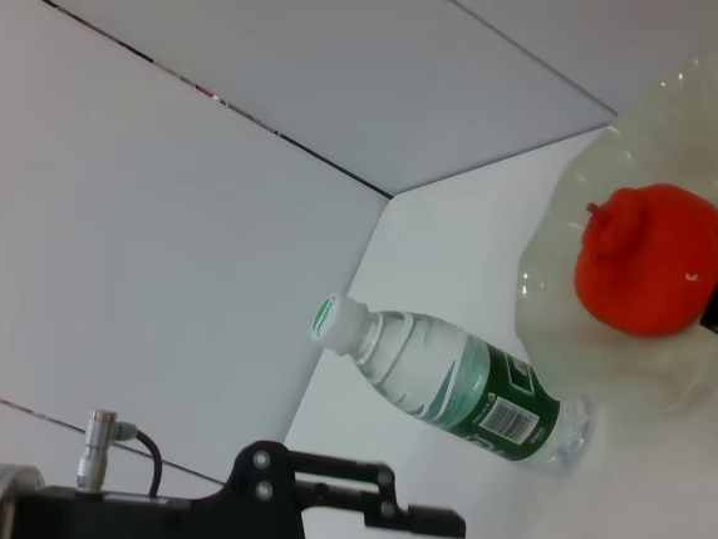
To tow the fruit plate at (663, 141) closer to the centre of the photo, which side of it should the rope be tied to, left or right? Left
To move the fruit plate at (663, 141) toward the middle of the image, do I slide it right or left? Left
